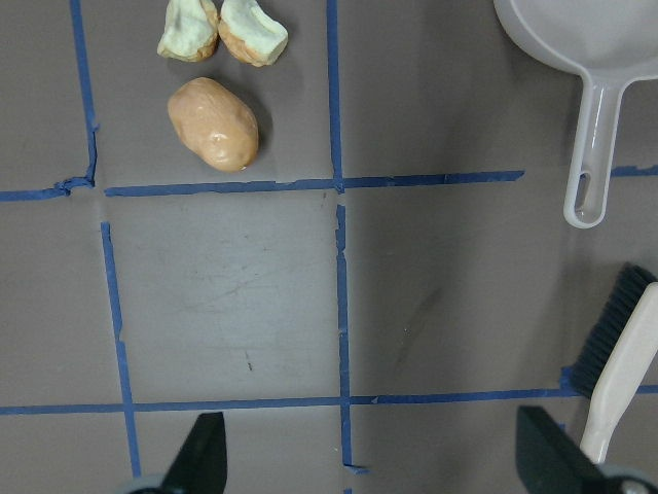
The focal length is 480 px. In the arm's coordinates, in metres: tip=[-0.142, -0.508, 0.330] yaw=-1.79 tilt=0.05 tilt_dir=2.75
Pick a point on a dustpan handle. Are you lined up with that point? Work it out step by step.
Dustpan handle: at (601, 95)
Where the gripper would land: (348, 250)
Offset right in the picture ≈ 0.213 m
Offset up in the picture ≈ 0.139 m
Picture right, in the arm's axes = (cos(yaw), sin(yaw)) = (cos(-1.79), sin(-1.79)) = (-0.217, -0.976)
Picture up, in the arm's axes = (-sin(yaw), cos(yaw)) = (0.976, -0.217)
Move = offset right · picture right + offset up · picture up = 0.213 · (-0.217, -0.976) + 0.139 · (0.976, -0.217) = (0.089, -0.238) m
New position = tip + move = (-0.142, -0.508) + (0.089, -0.238) = (-0.053, -0.746) m
Distance to move = √(0.089² + (-0.238)²) = 0.254 m
Lined up (within 0.02 m)? 0.254 ≥ 0.02, so no
